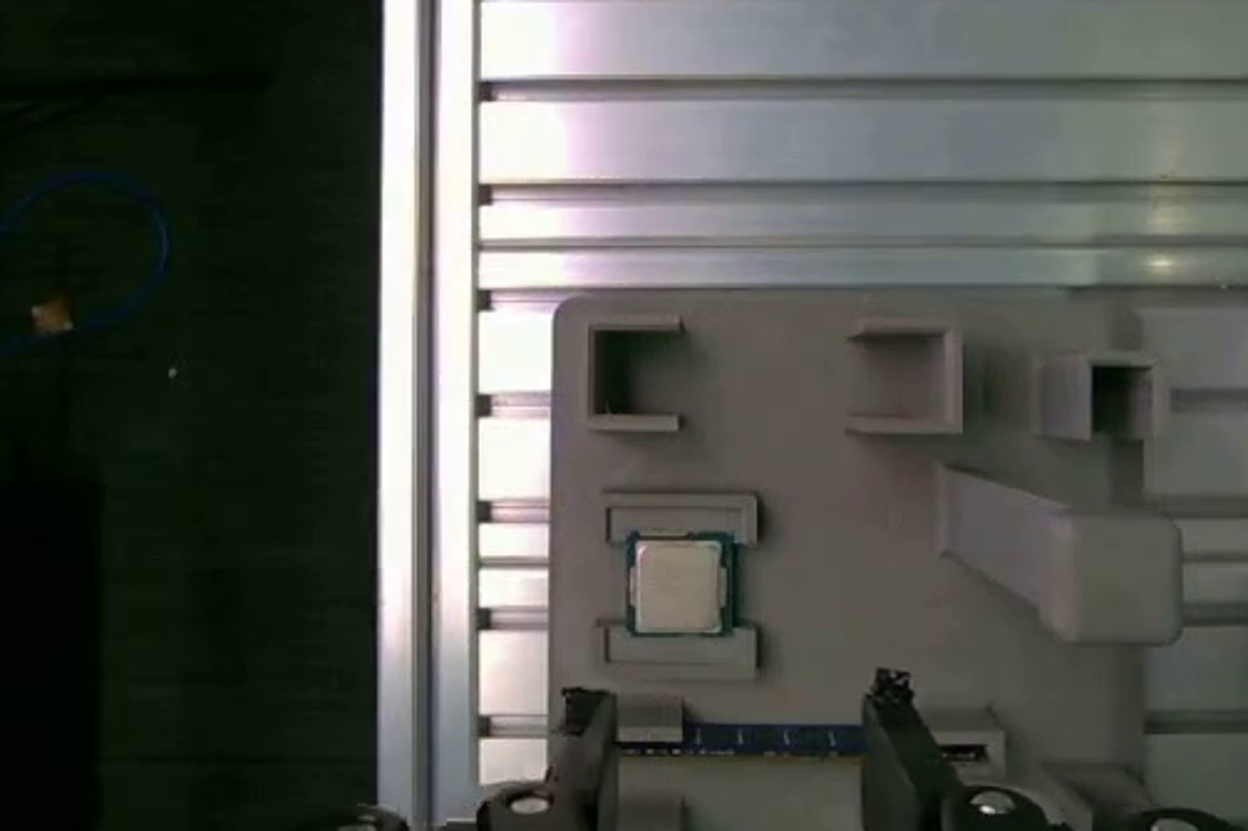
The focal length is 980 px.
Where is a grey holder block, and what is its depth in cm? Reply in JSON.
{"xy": [1095, 571], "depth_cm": 22.0}
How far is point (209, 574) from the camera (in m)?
1.215
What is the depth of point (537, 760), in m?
0.362
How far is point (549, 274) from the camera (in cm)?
37.2
